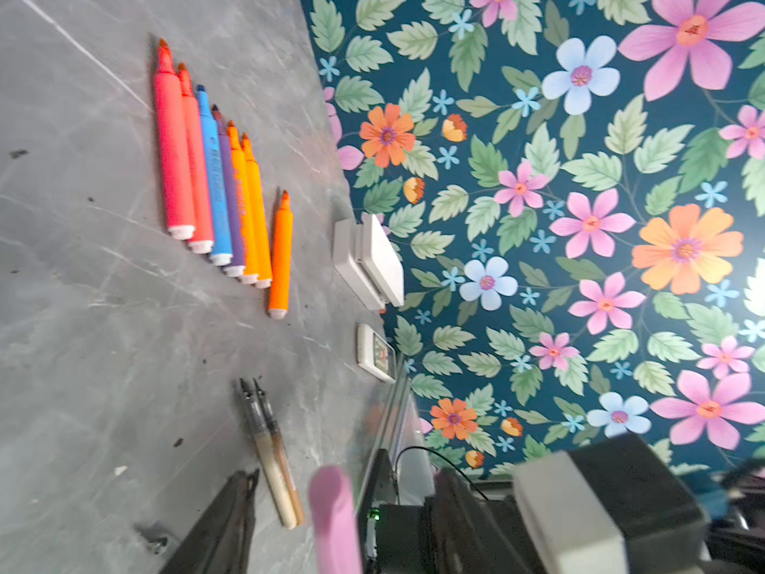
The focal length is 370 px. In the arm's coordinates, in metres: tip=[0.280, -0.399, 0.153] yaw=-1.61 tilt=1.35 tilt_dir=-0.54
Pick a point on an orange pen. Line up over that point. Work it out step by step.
Orange pen: at (285, 219)
Where the gripper would land: (15, 508)
Offset right in the picture ~ 0.121 m
Offset up in the picture ~ 0.221 m
Picture right, in the arm's axes = (cos(yaw), sin(yaw)) = (cos(-1.61), sin(-1.61)) = (-0.039, -0.999)
Picture up, in the arm's axes = (-sin(yaw), cos(yaw)) = (0.999, -0.039)
Move = offset right * picture right + offset up * picture up = 0.121 * (-0.039, -0.999) + 0.221 * (0.999, -0.039) = (0.216, -0.129) m
Goal = tip + move = (0.280, -0.399) + (0.216, -0.129) = (0.496, -0.528) m
Distance to move = sqrt(0.216**2 + (-0.129)**2) = 0.252 m
Lined up already (within 0.02 m)? 0.252 >= 0.02, so no
